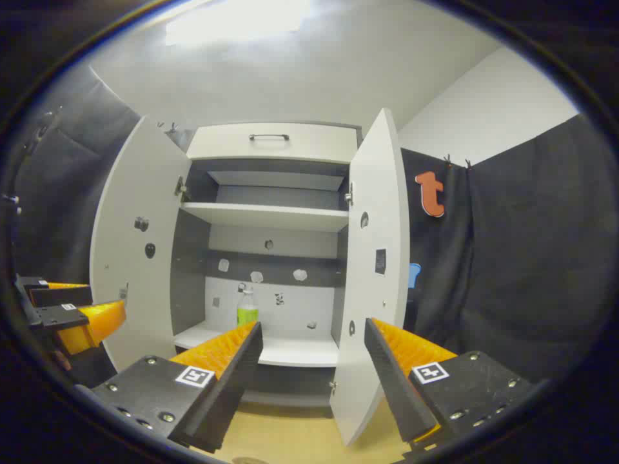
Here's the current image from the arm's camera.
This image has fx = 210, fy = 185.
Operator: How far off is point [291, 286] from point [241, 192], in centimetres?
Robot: around 46.8 cm
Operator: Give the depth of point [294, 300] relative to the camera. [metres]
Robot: around 0.749 m
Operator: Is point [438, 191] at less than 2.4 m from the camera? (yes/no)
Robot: yes
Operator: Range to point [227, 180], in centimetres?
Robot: around 73.4 cm
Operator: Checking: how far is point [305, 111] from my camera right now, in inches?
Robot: around 80.5 in
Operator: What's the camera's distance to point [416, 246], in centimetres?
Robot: around 93.0 cm
